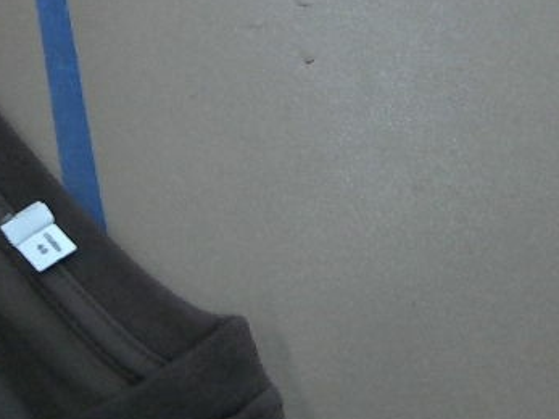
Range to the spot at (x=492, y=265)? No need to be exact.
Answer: 20 centimeters
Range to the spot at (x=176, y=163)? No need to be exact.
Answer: 21 centimeters
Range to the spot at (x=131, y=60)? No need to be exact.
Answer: 23 centimeters
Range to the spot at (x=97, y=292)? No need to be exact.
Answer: 20 centimeters
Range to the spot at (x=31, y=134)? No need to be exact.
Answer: 22 centimeters
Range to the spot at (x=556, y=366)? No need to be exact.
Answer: 19 centimeters
